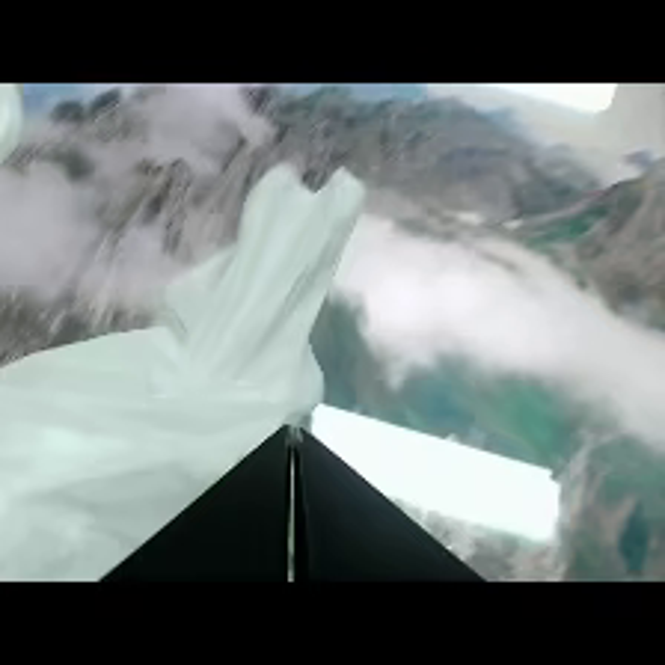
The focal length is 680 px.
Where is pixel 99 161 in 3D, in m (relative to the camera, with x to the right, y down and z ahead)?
(-0.178, -0.196, 0.644)

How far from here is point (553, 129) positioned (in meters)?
0.692

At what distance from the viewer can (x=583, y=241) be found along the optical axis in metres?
0.628

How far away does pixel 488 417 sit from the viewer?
0.537 meters

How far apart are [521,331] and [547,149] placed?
21.9 cm

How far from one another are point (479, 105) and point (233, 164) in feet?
0.875

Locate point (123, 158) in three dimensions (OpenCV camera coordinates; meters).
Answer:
(-0.156, -0.199, 0.646)

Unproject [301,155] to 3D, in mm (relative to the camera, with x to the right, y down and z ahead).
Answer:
(13, -206, 658)

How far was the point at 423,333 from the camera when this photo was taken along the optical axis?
574 millimetres

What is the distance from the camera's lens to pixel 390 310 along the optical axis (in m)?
0.584

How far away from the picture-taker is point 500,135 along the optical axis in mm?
684

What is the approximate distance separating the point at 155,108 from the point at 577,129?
1.395 feet

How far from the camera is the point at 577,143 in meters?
0.685

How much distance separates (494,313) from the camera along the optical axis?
0.586m

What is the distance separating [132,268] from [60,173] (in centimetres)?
12.9

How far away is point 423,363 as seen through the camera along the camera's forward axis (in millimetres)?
560

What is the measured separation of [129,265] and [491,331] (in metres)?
0.317

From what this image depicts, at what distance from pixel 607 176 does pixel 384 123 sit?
22.3 centimetres
